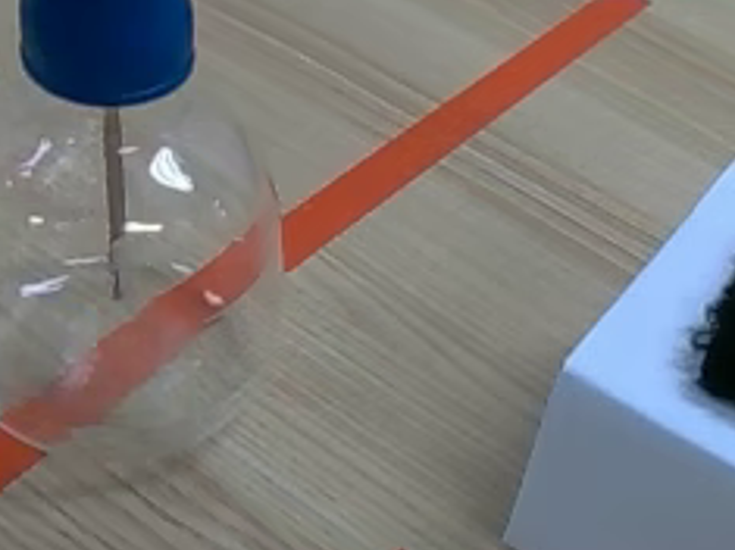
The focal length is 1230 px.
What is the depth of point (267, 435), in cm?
36.9
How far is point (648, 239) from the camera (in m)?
0.451
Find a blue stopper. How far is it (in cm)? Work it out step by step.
Location: (107, 23)
Endpoints: (23, 23), (192, 23)
Size in the image = 192 - 23 = 169 px
True size ≈ 3.7 cm
Distance = focal length × true size / size in the image = 1230 × 3.7 / 169 = 26.9 cm
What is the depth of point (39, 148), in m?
0.291
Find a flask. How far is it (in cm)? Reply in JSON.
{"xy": [107, 210], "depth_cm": 29.2}
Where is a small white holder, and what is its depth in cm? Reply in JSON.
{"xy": [658, 501], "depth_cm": 30.3}
